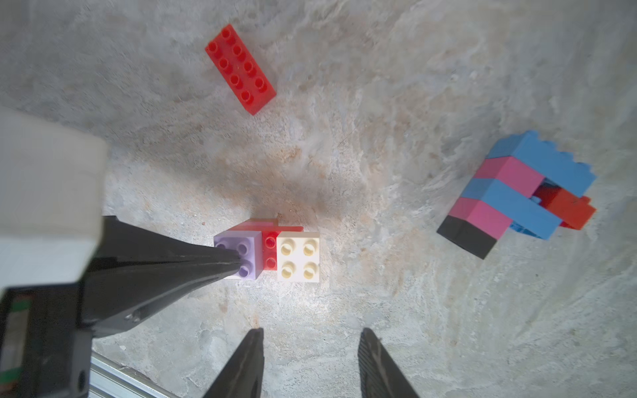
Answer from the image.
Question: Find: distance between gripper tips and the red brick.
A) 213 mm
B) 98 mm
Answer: A)

